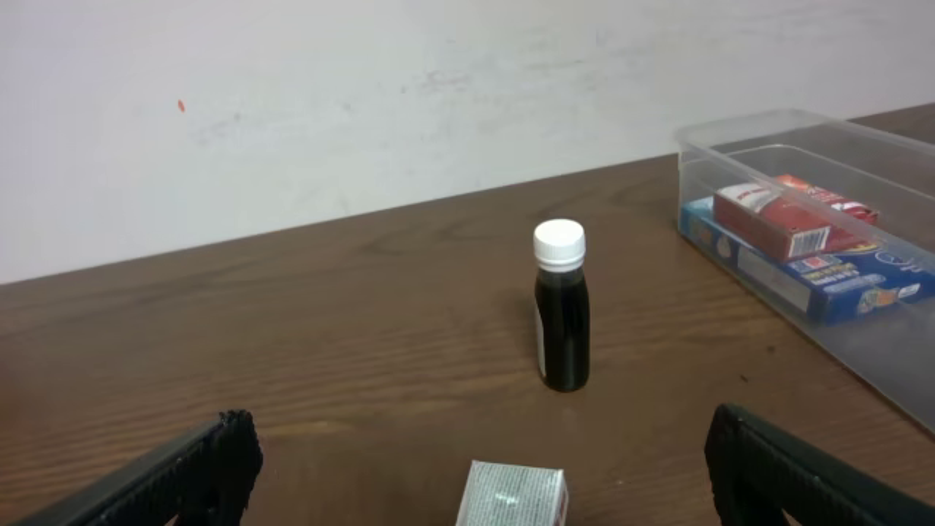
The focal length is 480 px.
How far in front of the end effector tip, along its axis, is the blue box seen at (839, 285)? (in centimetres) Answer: 18.9 centimetres.
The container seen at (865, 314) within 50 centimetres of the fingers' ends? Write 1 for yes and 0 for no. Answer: 1
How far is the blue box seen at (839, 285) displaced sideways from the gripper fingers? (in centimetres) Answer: 23.1 centimetres to the right.
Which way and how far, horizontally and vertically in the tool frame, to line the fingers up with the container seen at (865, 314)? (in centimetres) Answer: 23.6 centimetres to the right; 7.9 centimetres down.
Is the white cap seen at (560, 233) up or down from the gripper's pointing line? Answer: Down.
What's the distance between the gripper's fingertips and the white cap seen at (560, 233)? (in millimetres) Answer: 197 millimetres.
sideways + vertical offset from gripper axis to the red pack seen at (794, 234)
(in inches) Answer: 8.7 inches to the right; 2.0 inches down.
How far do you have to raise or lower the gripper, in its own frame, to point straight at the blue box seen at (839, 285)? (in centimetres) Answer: 7.0 centimetres down.
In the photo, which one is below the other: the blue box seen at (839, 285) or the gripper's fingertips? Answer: The gripper's fingertips.
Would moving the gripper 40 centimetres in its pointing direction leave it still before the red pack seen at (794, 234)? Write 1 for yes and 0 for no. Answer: 0
